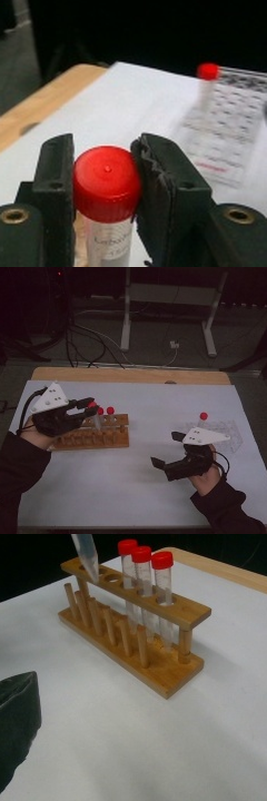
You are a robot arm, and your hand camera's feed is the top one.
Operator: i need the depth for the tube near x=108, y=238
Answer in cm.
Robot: 9.2 cm
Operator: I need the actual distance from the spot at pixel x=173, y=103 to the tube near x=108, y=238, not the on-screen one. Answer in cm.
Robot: 49.7 cm
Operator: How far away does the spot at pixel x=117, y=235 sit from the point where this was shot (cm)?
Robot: 9.2 cm
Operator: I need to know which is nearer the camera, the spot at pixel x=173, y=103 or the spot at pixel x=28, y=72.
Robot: the spot at pixel x=173, y=103
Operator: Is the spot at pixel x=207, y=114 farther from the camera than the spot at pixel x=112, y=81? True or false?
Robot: false
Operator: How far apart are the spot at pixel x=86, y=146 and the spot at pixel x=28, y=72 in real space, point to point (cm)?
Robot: 171.6 cm
